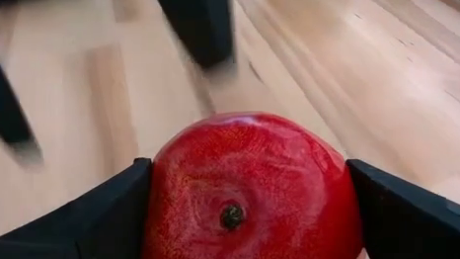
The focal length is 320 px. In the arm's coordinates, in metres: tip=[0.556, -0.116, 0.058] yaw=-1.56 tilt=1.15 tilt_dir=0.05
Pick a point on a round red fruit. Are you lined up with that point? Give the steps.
Round red fruit: at (245, 199)
Spot straight below the gripper: (253, 172)
Offset right in the image ≈ -0.003 m
Offset up in the image ≈ -0.024 m
Image right, in the arm's axes = (cos(yaw), sin(yaw)) = (cos(-1.56), sin(-1.56)) = (0.011, -1.000)
Image up, in the arm's axes = (-sin(yaw), cos(yaw)) = (1.000, 0.011)
Move = offset right * image right + offset up * image up = -0.003 * (0.011, -1.000) + (-0.024) * (1.000, 0.011) = (-0.024, 0.003) m
Target = tip + move = (0.556, -0.116) + (-0.024, 0.003) = (0.532, -0.113) m
Length of the move = sqrt((-0.024)^2 + 0.003^2) = 0.024 m
Lined up (within 0.02 m)? 0.024 >= 0.02, so no
